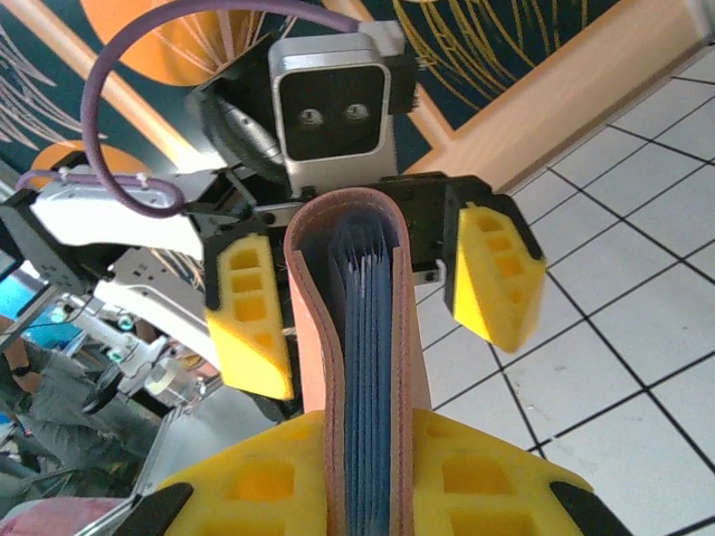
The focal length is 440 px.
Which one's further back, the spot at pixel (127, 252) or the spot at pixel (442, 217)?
The spot at pixel (127, 252) is the more distant one.
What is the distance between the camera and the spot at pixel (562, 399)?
Somewhere near 401 mm.
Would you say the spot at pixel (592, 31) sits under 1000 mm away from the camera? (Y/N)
Y.
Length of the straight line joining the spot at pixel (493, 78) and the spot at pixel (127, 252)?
590 mm
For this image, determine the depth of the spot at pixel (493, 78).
697 mm, roughly.
